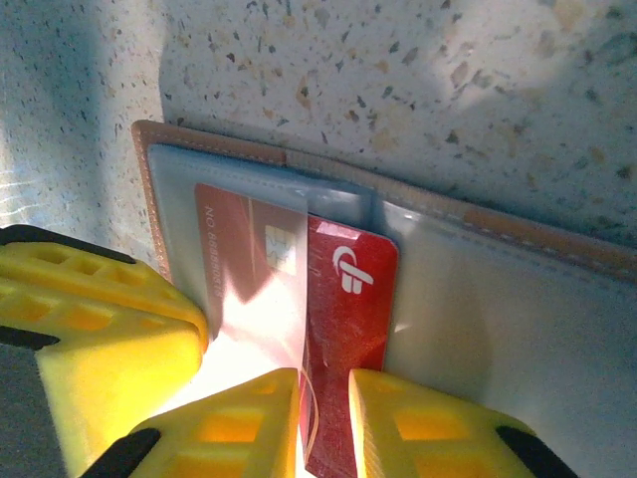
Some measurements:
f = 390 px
The depth of the spot at pixel column 19, row 213 is 274 millimeters.
The camera is separated from the card holder @ column 149, row 189 by 117 millimeters.
In camera coordinates, the red credit card @ column 350, row 289 has a depth of 80 millimeters.
The depth of the spot at pixel column 375, row 82 is 70 millimeters.
By my estimate, the spot at pixel column 62, row 427 is 86 millimeters from the camera.
